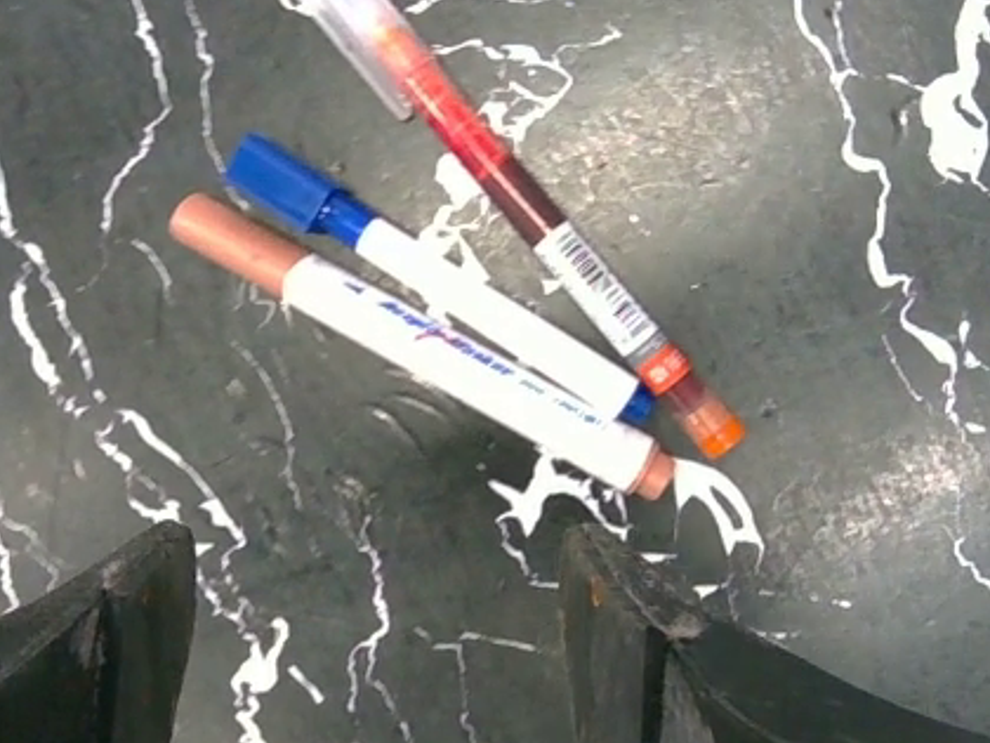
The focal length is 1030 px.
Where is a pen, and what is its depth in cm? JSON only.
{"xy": [302, 196], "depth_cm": 21.8}
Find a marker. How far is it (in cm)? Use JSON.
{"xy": [609, 449], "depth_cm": 21.6}
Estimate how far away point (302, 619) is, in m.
0.25
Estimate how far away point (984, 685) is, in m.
0.22
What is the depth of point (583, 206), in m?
0.22
